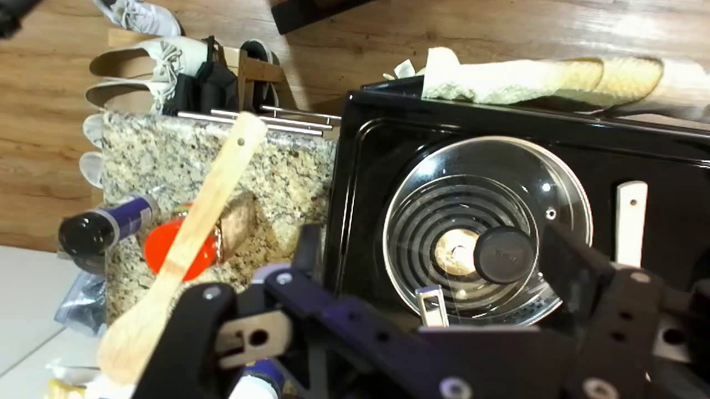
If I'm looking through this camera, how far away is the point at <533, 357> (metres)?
The camera is 0.088 metres from the point at <533, 357>.
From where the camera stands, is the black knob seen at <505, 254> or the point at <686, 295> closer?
The closer one is the point at <686, 295>.
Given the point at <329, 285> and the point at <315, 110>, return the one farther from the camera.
The farther one is the point at <315, 110>.
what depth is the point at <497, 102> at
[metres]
About 0.480 metres.
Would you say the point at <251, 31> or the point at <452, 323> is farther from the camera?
The point at <251, 31>.
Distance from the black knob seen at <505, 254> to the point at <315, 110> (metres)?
Roughly 1.043 metres in a straight line.
